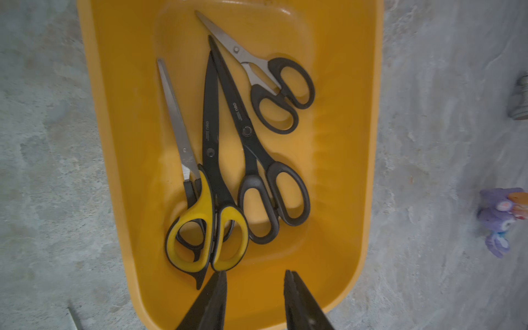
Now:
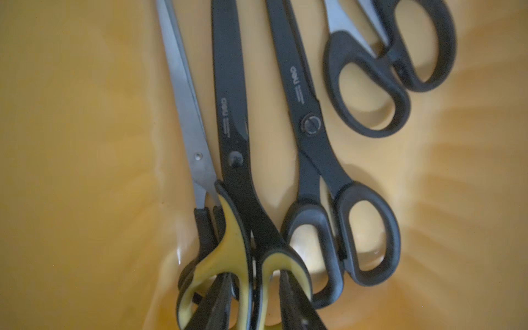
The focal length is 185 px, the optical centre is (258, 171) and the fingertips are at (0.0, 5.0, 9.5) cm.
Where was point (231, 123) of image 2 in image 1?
[210, 133]
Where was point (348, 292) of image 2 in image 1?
[284, 231]
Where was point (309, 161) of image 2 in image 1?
[248, 150]
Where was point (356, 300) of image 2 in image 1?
[295, 239]
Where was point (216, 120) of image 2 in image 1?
[202, 132]
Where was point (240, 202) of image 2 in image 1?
[211, 177]
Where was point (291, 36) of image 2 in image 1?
[232, 88]
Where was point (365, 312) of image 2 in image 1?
[300, 244]
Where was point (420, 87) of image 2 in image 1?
[302, 107]
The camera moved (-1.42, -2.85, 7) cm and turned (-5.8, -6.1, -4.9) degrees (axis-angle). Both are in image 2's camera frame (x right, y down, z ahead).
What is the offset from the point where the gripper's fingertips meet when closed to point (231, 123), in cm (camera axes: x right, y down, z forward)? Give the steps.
Match in image 1: (210, 133)
Lens distortion: small, but non-square pixels can throw off triangulation
Depth ≈ 8.2 cm
Right of the camera = (x − centre x) × depth ÷ focal length = (231 − 258) × 8.2 ÷ 185 = -1.2 cm
Down from the camera = (y − centre y) × depth ÷ focal length = (123 − 171) × 8.2 ÷ 185 = -2.1 cm
Offset = (right, down, depth) − fingertips = (-1.2, -2.1, 8.2) − (0.0, 5.0, 9.5) = (-1.2, -7.1, -1.3) cm
Would closing now pinch that exact spot? no
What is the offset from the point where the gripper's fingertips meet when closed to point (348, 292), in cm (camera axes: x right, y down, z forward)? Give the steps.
Match in image 1: (284, 231)
Lens distortion: small
With the camera's turn undone = (284, 231) rotated by (5.8, 6.1, 4.9) degrees = (299, 215)
Shift in y = 215 − 292 = -77 px
Pixels from centre = 215 − 171 = 44 px
Depth = (focal length × move down − pixels from centre × move ahead) ÷ shift = (185 × (-2.85) − 44 × 7) ÷ (-77) = (-527.25 − 308) ÷ (-77) = -835.25 ÷ (-77) = 10.8 cm
Right of the camera ≈ 5.3 cm
Down from the camera ≈ 6.6 cm
Offset = (right, down, depth) − fingertips = (5.3, 6.6, 10.8) − (0.0, 5.0, 9.5) = (5.3, 1.6, 1.3) cm
Would closing now pinch that exact spot? no
